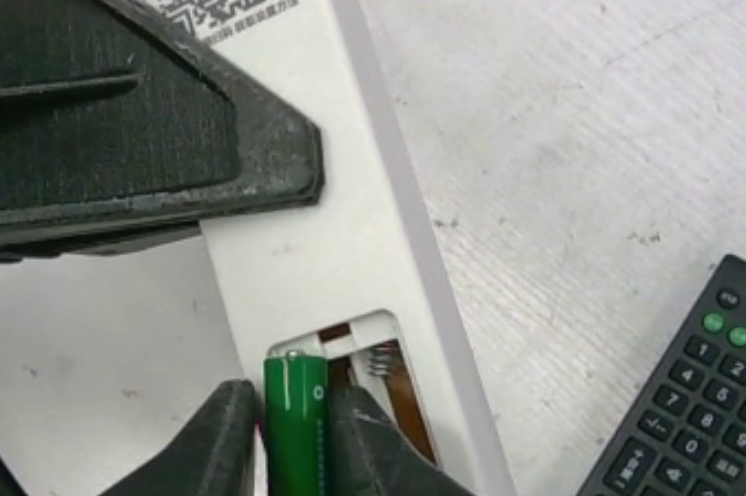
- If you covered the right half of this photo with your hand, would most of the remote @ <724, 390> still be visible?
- No.
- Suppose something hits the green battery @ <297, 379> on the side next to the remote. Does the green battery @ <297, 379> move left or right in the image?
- Left.
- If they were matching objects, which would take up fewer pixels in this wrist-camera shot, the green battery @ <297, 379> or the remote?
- The remote.
